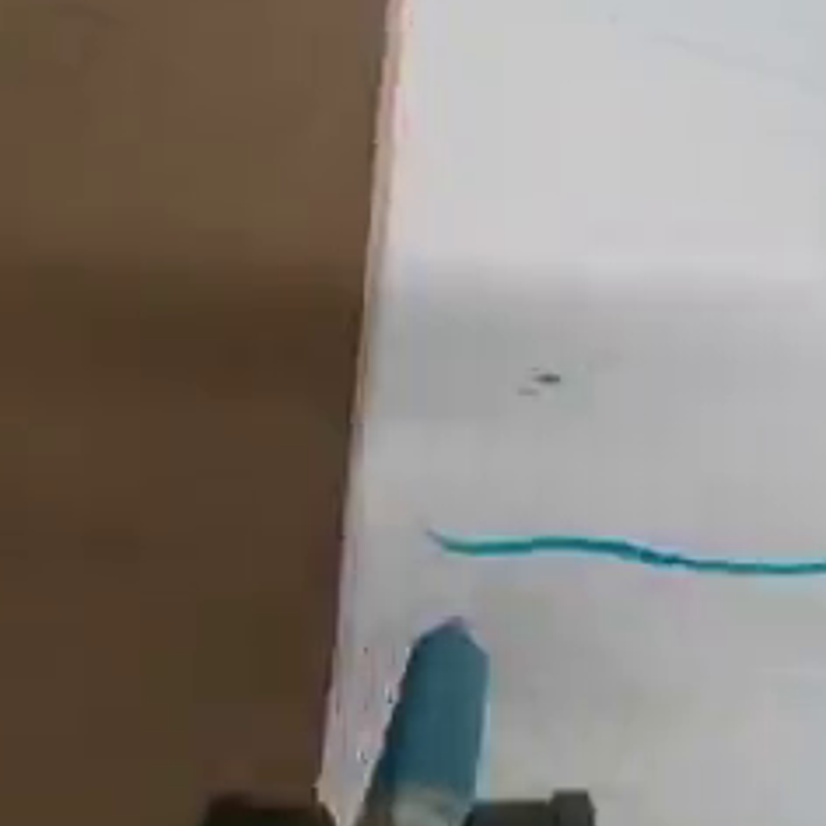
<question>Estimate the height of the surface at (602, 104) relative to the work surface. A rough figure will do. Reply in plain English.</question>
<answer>The surface at (602, 104) is 0 inches above the work surface.</answer>
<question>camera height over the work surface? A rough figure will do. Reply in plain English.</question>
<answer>The lens's height over the work surface is 13 inches.</answer>
